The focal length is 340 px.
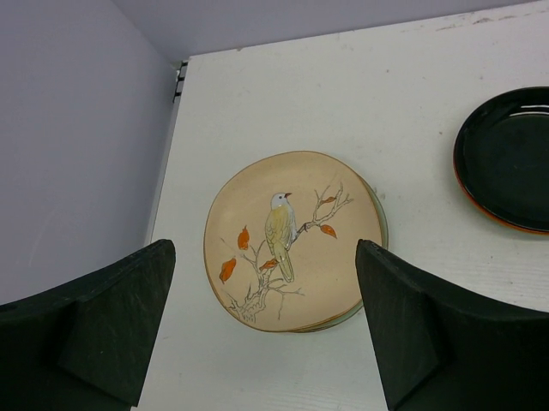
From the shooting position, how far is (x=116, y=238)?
456 mm

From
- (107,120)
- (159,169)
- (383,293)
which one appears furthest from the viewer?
(159,169)

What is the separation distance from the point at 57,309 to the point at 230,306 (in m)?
0.300

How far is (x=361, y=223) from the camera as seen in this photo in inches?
13.78

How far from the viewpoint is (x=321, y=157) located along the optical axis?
0.377 metres

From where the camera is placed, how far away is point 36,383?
6.7 centimetres

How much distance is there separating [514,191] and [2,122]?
503 mm

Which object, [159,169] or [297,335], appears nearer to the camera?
[297,335]

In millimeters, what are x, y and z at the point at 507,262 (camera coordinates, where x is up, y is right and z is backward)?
(-51, 222, -319)

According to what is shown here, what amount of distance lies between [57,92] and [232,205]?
235 mm

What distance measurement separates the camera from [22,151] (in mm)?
343

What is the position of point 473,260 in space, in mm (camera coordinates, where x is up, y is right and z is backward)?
(-50, 195, -329)

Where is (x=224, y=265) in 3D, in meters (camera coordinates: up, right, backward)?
(-0.063, -0.060, -0.383)

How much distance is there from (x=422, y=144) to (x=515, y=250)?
144 mm

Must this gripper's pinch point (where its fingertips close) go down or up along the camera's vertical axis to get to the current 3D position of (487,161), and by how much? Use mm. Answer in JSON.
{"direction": "up", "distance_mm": 65}

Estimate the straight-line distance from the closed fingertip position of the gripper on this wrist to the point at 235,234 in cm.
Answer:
24.9

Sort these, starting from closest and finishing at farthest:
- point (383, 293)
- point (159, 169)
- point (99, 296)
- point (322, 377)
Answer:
point (99, 296) → point (383, 293) → point (322, 377) → point (159, 169)

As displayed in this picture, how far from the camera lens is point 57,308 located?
0.073 metres

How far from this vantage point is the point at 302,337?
0.361 metres

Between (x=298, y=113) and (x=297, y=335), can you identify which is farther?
(x=298, y=113)

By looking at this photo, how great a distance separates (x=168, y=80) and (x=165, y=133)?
93mm

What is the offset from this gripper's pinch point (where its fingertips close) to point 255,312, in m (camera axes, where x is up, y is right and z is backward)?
(-0.093, -0.017, -0.205)

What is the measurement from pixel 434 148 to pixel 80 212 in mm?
424

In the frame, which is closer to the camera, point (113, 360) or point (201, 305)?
point (113, 360)

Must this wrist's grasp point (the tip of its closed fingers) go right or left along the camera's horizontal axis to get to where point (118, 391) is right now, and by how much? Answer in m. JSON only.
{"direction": "left", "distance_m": 0.041}

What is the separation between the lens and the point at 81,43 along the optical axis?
15.81 inches

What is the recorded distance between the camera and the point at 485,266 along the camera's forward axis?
12.76 inches
